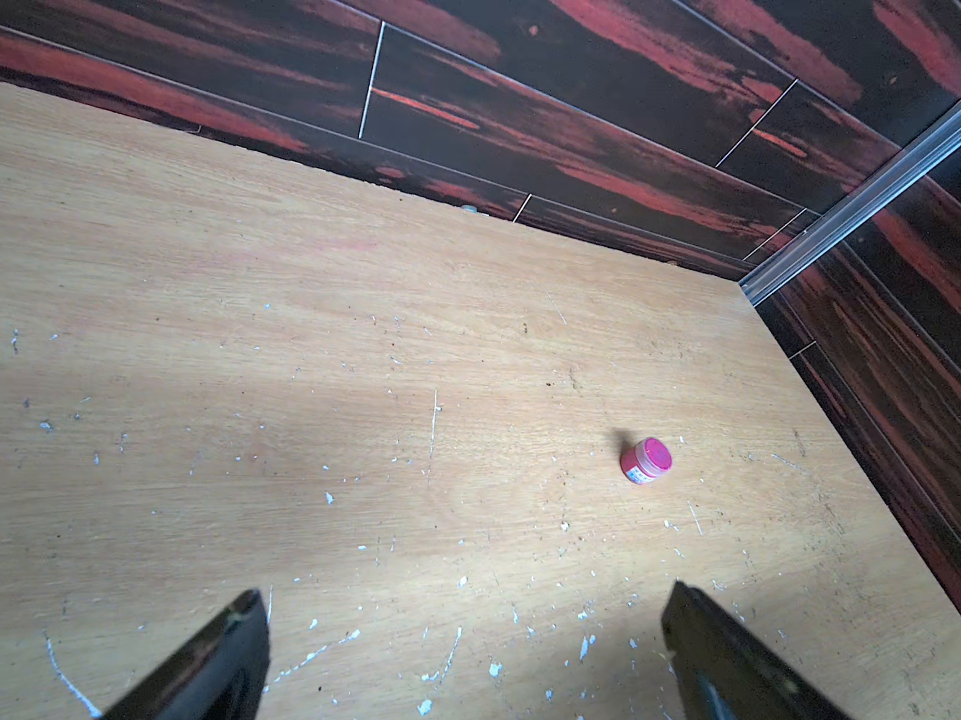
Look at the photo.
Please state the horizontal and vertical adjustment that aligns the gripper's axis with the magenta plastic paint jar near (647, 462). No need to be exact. 17 cm right; 15 cm down
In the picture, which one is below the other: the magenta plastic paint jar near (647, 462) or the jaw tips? the jaw tips
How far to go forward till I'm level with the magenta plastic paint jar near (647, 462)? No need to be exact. 24 cm
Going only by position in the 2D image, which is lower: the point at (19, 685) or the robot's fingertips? the point at (19, 685)
